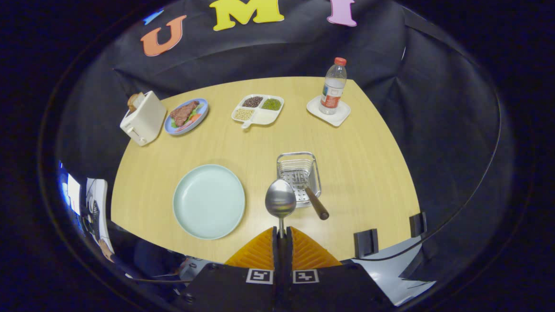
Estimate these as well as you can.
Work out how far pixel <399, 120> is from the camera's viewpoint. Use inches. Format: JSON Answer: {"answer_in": 29.3}
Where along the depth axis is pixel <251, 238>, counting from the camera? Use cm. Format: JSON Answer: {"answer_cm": 28.7}
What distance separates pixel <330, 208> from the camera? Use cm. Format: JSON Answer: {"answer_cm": 30.7}
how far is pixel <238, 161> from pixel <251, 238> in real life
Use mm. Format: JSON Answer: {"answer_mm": 224}
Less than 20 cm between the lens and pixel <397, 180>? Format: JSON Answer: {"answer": false}
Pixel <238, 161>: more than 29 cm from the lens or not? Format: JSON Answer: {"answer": true}
